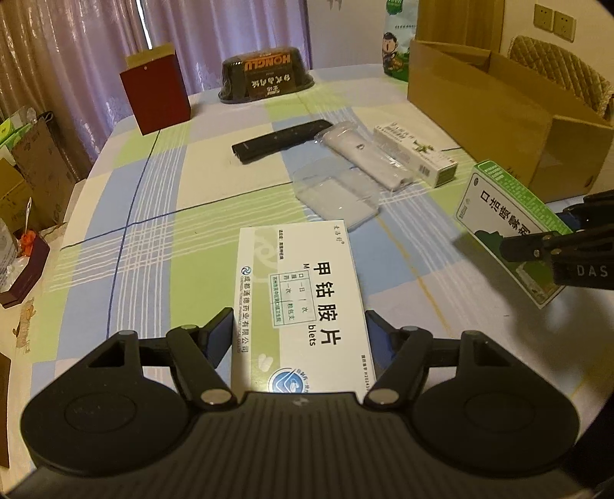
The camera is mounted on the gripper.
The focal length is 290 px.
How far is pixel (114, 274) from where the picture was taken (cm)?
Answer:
26.7
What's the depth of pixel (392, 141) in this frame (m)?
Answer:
0.347
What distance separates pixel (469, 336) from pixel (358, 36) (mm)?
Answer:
1048
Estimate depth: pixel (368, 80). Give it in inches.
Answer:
22.7
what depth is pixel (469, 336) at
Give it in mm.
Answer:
85
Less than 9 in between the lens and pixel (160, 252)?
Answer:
no
